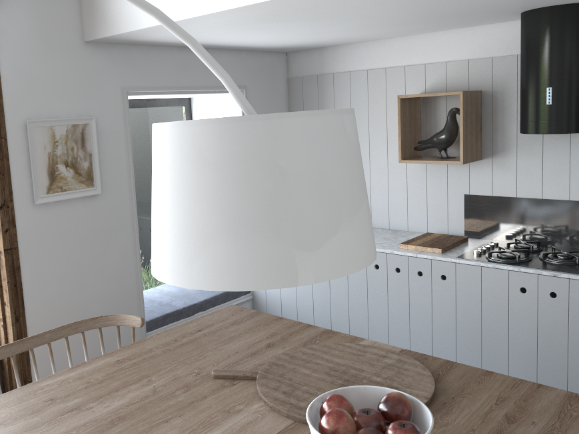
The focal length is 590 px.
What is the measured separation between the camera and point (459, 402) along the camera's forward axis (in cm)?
192

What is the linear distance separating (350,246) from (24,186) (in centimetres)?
266

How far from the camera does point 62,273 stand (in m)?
3.41

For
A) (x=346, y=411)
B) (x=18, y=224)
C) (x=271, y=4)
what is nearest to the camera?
(x=346, y=411)

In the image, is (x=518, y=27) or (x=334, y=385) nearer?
(x=334, y=385)

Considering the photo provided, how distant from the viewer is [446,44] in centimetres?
397

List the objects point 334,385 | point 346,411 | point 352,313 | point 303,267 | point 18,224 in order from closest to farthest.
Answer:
point 303,267 → point 346,411 → point 334,385 → point 18,224 → point 352,313

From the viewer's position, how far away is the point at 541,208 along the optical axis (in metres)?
3.78

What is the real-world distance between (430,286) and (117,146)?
213 cm

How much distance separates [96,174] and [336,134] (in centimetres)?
278

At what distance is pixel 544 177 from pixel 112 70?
2.75 meters

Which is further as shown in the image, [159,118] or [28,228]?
[159,118]

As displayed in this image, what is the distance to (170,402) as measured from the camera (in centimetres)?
196

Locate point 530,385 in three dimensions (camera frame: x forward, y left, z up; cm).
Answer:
(202, -79, -55)

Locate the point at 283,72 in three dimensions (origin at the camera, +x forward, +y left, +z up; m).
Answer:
(4.80, 0.05, 1.19)

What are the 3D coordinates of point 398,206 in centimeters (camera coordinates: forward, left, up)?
(441, -80, 8)

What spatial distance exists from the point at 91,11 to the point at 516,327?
301cm

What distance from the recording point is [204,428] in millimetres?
1797

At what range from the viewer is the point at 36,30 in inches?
124

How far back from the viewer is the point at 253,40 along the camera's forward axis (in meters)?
3.83

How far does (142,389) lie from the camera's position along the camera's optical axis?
205 cm

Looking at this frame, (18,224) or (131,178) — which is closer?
(18,224)

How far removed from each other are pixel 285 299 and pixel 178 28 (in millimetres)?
3563
